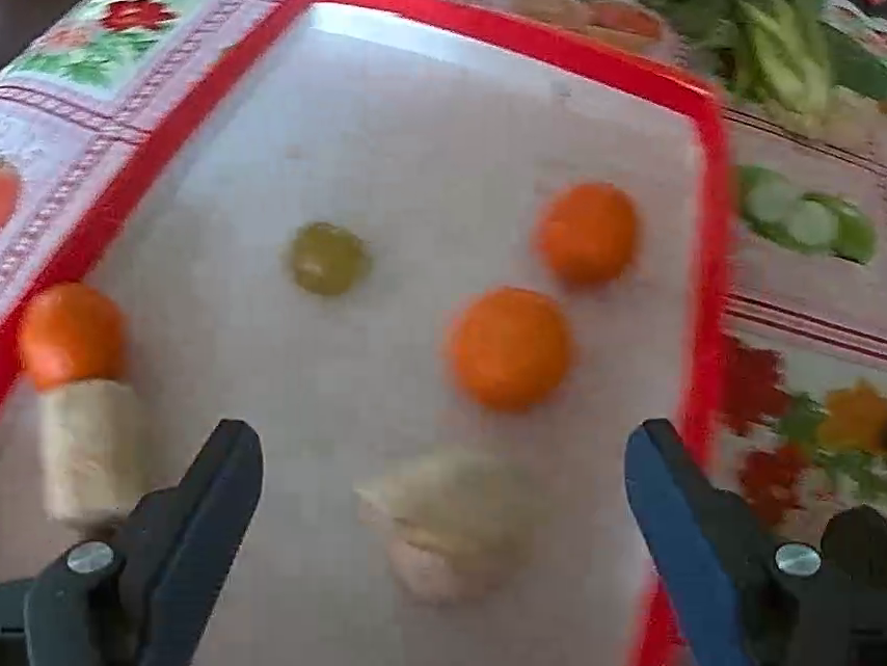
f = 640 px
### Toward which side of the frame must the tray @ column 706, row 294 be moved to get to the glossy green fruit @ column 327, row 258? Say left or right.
left

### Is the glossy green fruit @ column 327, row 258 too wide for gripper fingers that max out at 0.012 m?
yes

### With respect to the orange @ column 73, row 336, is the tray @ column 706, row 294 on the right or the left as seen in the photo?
right

